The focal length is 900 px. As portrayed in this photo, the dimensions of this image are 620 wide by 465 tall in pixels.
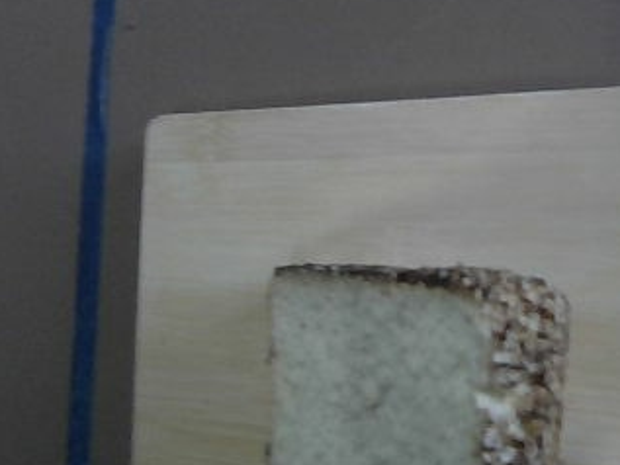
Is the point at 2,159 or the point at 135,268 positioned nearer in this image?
the point at 135,268

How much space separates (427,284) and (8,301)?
0.22m

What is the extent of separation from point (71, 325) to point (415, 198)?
0.14 m

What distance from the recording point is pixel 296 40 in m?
0.28

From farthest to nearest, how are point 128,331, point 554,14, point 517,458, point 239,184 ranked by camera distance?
point 128,331 > point 239,184 > point 554,14 > point 517,458

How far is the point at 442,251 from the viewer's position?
9.57 inches

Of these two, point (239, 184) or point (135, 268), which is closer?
point (239, 184)

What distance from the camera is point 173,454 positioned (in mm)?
282

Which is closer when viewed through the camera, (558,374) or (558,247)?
(558,374)

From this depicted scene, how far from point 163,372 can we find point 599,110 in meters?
0.15

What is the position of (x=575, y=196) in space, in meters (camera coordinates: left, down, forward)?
(-0.068, -0.009, 0.227)

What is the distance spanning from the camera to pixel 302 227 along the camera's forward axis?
26.5 centimetres

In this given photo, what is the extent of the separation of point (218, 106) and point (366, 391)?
15.3 cm

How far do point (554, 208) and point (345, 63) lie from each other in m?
0.08

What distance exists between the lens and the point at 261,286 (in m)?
0.27

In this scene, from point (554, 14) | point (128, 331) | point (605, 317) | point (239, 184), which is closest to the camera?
point (605, 317)

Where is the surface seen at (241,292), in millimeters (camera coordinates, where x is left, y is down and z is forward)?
(20, 18, 274)

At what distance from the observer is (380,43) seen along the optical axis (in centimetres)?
26.9

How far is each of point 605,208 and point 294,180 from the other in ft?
0.30

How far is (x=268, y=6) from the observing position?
0.950ft

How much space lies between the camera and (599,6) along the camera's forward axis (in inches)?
9.35

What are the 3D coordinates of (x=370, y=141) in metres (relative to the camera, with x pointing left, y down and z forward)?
(-0.017, -0.026, 0.257)

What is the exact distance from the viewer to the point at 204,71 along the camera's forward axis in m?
0.30
